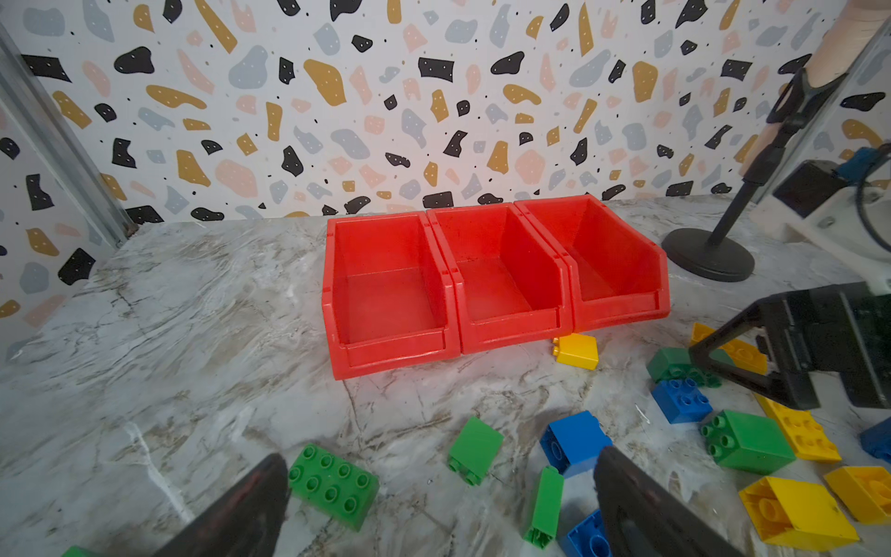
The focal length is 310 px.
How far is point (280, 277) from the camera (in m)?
0.418
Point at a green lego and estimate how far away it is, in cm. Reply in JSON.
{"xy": [478, 443], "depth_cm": 25.5}
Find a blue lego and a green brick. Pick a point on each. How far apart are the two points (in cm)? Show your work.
Blue lego: pixel (573, 439), depth ≈ 24.3 cm
Green brick: pixel (332, 484), depth ≈ 22.9 cm
Difference in the image plane ≈ 18.5 cm
Depth difference = 24.3 - 22.9 = 1.4 cm
Total distance = √(difference in the image plane² + depth difference²) = √(18.5² + 1.4²) = 18.6 cm
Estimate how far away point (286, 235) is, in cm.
49.2
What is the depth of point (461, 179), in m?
0.568
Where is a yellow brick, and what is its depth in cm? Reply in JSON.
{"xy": [793, 509], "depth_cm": 21.3}
